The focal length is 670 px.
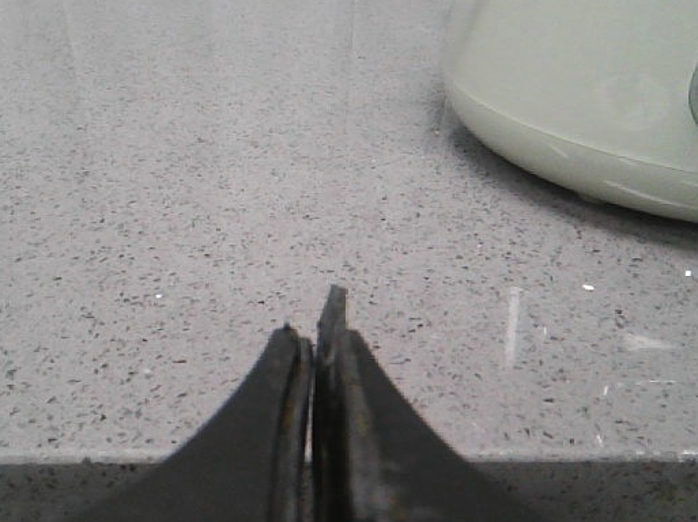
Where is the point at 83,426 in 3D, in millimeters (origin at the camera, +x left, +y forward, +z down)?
(73, 185, 45)

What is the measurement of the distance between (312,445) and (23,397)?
0.112 metres

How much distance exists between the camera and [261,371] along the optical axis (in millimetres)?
107

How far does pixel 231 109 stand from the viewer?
39.5 cm

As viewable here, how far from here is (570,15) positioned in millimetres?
264

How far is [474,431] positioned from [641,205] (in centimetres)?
14.5

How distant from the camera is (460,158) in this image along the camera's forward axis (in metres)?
0.351

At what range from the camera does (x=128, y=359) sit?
20.8cm

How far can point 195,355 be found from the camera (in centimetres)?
21.1

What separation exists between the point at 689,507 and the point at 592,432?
33 millimetres

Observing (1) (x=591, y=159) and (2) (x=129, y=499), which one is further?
(1) (x=591, y=159)

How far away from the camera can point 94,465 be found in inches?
6.96

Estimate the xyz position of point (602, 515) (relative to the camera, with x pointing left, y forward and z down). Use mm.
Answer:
(-70, 195, 71)

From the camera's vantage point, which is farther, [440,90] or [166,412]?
[440,90]

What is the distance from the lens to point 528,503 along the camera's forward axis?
19.1 centimetres

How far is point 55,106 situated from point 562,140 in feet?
0.926

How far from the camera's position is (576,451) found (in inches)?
7.46

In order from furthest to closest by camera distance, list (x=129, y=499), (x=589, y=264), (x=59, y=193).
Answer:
(x=59, y=193), (x=589, y=264), (x=129, y=499)

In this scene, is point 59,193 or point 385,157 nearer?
point 59,193

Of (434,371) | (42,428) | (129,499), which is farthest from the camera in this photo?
(434,371)

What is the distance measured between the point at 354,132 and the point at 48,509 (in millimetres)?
253

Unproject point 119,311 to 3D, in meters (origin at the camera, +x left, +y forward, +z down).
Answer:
(0.079, 0.227, 0.017)

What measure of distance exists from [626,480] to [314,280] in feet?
0.389
